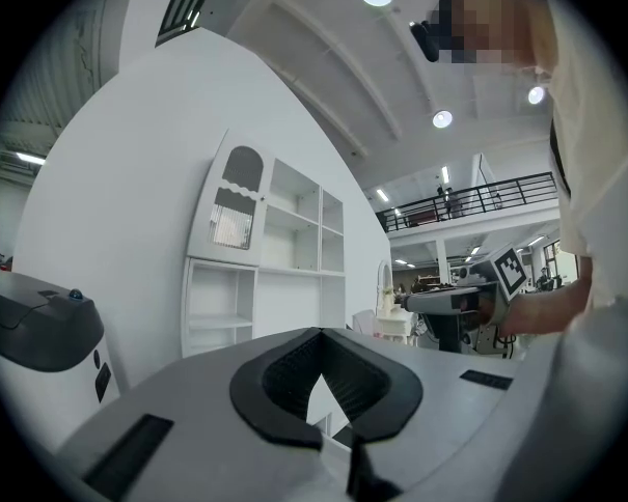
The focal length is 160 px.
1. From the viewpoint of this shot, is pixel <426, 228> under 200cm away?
No.
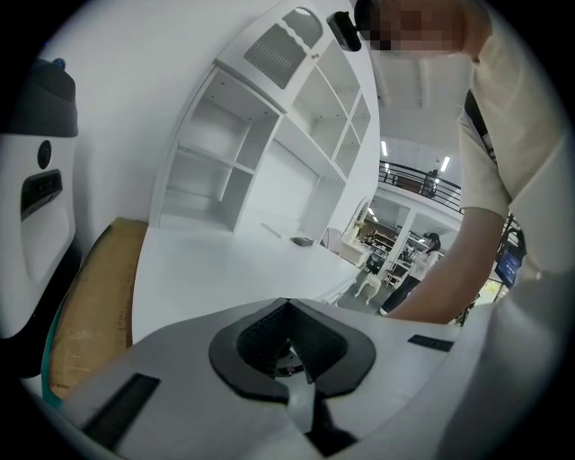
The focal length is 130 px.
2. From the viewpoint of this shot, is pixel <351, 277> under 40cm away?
No.
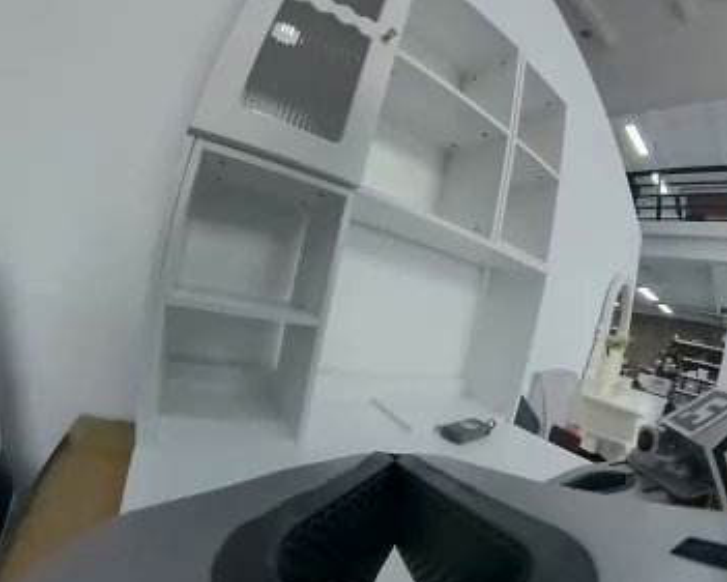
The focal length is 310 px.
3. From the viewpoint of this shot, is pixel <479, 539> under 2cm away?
No.
